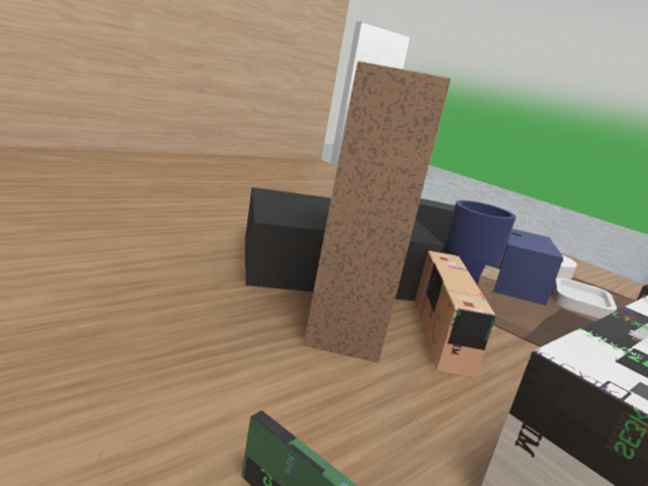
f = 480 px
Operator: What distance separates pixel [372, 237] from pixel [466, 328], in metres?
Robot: 0.102 m
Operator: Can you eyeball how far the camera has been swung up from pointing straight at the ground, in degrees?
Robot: 71°
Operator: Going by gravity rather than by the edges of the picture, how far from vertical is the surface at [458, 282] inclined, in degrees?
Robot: 90°
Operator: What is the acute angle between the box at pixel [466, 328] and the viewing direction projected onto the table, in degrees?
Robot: 1°
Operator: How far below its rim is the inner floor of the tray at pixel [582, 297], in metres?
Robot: 0.008 m
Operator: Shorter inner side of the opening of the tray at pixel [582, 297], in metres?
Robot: 0.052 m
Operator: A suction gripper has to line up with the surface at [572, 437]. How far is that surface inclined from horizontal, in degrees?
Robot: 90°
